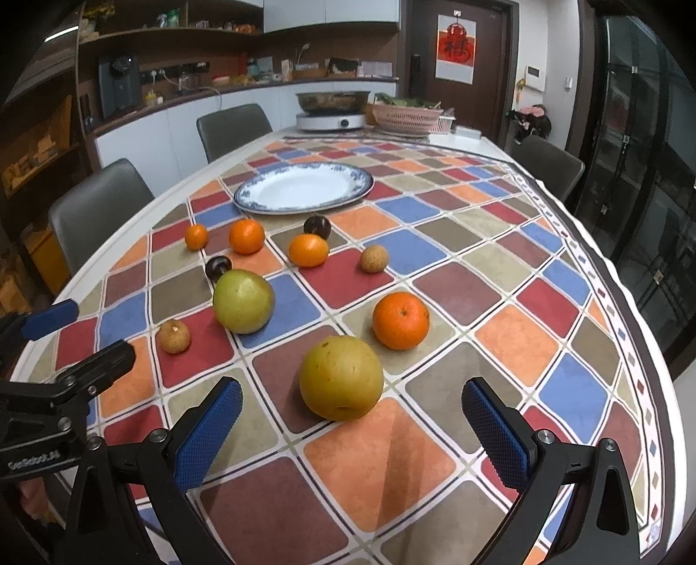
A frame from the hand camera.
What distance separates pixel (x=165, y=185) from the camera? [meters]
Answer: Somewhere near 0.89 meters.
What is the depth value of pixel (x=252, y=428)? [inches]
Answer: 6 inches from the camera.
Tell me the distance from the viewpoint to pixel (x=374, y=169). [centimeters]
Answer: 47 centimeters or so.
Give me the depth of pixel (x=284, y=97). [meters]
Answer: 1.58 meters from the camera.
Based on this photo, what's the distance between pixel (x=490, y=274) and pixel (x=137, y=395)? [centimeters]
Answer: Around 35 centimeters, point to point.
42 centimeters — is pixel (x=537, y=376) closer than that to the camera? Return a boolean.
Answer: true
